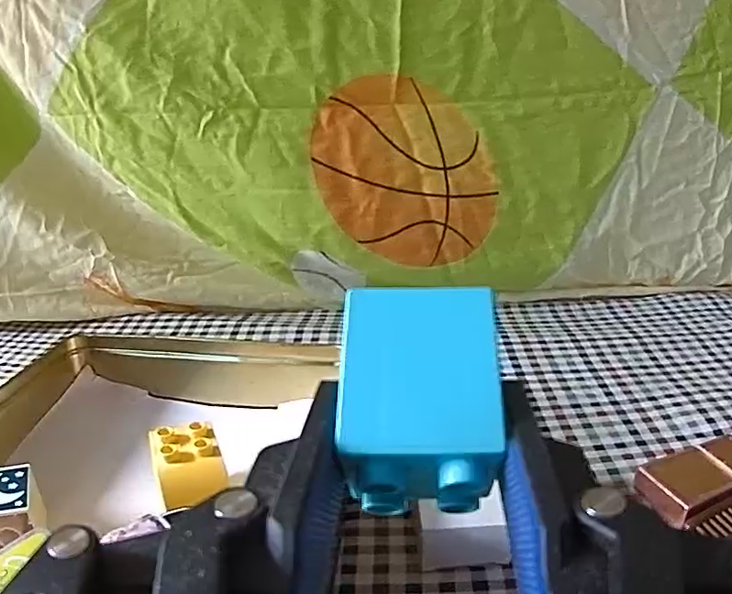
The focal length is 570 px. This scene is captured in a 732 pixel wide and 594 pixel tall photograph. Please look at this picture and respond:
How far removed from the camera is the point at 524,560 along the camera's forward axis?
0.263ft

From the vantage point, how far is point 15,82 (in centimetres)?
40.0

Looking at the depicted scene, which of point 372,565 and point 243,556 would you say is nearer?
point 243,556

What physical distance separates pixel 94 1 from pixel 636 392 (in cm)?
51.1

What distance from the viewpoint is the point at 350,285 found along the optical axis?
1.642 feet

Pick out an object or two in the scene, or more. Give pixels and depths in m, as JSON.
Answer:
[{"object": "moon-print cube", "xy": [2, 496], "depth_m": 0.202}, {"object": "smaller white block", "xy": [468, 533], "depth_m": 0.213}, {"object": "blue toy brick", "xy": [419, 386], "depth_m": 0.105}, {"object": "yellow brick", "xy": [185, 459], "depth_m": 0.232}]

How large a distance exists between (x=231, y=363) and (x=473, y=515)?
7.28 inches

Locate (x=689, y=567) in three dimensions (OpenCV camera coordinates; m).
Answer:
(0.045, 0.041, 0.065)

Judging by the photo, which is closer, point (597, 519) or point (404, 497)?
point (597, 519)

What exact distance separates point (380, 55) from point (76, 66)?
0.254m

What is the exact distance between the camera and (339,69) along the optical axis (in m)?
0.411

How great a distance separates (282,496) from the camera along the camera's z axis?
84 mm

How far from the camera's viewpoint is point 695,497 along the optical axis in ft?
0.716

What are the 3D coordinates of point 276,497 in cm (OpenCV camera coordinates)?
(-1.4, 3.2, 8.4)

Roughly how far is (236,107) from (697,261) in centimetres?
45.5

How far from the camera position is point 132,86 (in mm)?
402

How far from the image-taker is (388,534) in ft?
0.802

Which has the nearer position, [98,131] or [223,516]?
[223,516]
